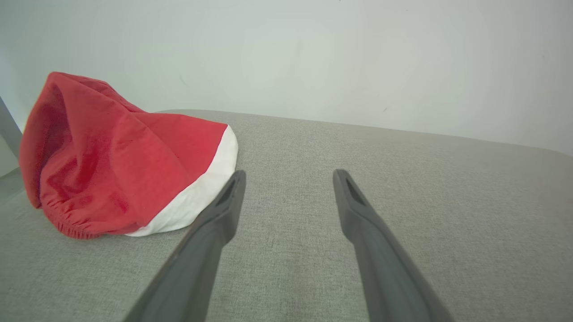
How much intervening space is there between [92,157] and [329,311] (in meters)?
0.26

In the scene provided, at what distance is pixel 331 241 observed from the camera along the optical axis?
0.21 metres

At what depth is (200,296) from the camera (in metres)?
0.06

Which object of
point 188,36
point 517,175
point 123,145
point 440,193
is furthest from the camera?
point 188,36

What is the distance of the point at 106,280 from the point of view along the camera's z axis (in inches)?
6.66

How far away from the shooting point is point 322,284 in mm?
180

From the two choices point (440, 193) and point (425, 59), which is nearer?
point (440, 193)

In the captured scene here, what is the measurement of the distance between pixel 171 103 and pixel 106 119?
0.48 meters

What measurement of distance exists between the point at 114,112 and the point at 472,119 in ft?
2.75

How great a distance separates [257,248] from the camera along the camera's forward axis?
199 mm

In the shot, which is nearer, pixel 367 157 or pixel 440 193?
pixel 440 193

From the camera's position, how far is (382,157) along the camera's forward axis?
338mm

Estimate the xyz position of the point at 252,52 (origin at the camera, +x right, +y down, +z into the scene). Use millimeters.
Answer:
(-89, -310, 561)

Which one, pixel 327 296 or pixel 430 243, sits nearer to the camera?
pixel 327 296

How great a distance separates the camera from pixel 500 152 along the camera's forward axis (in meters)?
0.40

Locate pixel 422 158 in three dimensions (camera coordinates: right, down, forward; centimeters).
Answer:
(22.2, -2.1, 34.9)

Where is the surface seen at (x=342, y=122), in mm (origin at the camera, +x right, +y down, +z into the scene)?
(169, -146, 651)

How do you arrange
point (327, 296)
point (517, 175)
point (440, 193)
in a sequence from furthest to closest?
point (517, 175)
point (440, 193)
point (327, 296)

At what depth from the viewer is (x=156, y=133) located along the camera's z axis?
0.25 m

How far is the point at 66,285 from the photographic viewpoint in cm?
16.3

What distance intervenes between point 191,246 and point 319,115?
2.032 feet

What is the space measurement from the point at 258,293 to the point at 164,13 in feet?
2.16

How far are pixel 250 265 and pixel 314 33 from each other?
0.56m
